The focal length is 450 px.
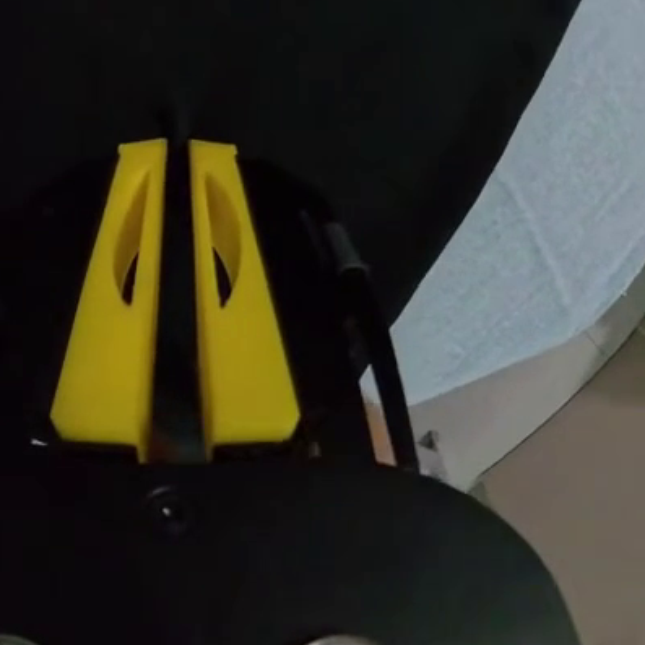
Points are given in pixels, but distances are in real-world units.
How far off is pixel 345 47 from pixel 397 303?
5.29 inches

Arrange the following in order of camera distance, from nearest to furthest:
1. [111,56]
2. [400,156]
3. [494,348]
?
[111,56] → [400,156] → [494,348]

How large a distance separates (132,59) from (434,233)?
0.17m

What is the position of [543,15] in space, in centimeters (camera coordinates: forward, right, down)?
(18.4, 12.2, -13.6)

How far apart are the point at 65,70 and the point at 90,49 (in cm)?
1.4

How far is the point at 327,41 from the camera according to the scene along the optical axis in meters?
0.17

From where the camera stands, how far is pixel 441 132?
204 millimetres

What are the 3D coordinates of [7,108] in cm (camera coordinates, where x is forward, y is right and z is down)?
(14.3, -13.2, -8.6)

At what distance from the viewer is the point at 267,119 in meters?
0.18

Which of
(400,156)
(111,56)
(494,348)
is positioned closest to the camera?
(111,56)

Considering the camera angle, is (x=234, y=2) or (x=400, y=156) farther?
(x=400, y=156)

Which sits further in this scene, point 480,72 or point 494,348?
point 494,348

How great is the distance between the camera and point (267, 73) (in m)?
0.17

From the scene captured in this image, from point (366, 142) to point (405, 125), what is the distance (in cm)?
2.0

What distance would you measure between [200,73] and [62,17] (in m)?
0.06

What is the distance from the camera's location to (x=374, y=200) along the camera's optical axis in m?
0.21

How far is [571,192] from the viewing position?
0.26m

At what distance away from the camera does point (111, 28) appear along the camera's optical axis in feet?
0.45

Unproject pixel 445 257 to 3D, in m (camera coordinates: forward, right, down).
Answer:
(0.255, 0.069, -0.033)

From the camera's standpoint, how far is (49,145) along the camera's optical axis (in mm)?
158

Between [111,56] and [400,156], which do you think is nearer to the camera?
[111,56]

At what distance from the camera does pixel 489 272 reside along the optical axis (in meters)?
0.27
